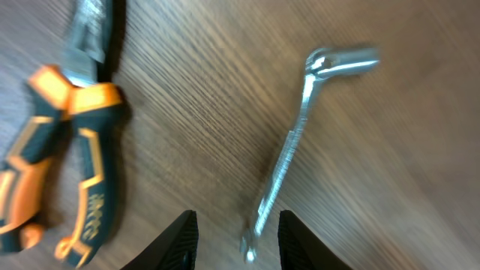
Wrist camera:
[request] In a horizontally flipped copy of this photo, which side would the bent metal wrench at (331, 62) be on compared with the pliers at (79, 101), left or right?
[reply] left
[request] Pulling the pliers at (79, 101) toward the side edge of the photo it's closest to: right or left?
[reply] left
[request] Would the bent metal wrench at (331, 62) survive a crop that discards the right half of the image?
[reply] no
